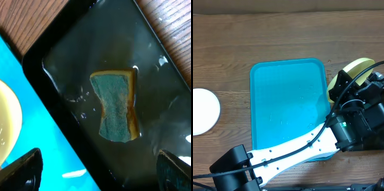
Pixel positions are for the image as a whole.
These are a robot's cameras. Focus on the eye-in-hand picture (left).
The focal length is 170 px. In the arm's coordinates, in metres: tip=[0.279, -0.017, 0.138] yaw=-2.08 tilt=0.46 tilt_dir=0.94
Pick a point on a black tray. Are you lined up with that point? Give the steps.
Black tray: at (180, 106)
Going straight down, the gripper lands at: (150, 85)
Gap right in the picture ≈ 0.038 m
Gap up in the picture ≈ -0.020 m
Picture right, in the arm's axes = (cos(yaw), sin(yaw)) = (cos(-2.08), sin(-2.08)) = (-0.487, -0.873)
Picture up, in the arm's axes = (-sin(yaw), cos(yaw)) = (0.873, -0.487)
Move = gap right × picture right + gap up × picture up = 0.038 × (-0.487, -0.873) + (-0.020) × (0.873, -0.487) = (-0.036, -0.023) m
New position = tip + move = (0.279, -0.017) + (-0.036, -0.023) = (0.243, -0.040) m
Distance to move = √((-0.036)² + (-0.023)²) = 0.043 m
Lined up (within 0.02 m)? 0.043 ≥ 0.02, so no
